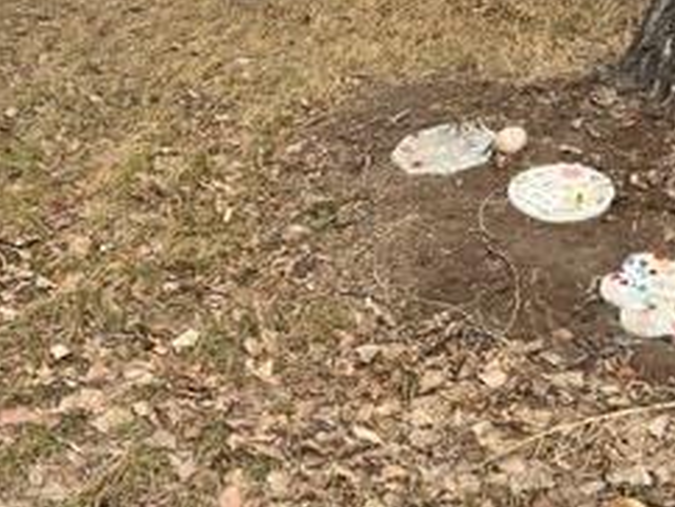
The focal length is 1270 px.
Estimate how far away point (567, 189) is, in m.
3.838
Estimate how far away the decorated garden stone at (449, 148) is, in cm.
425.0
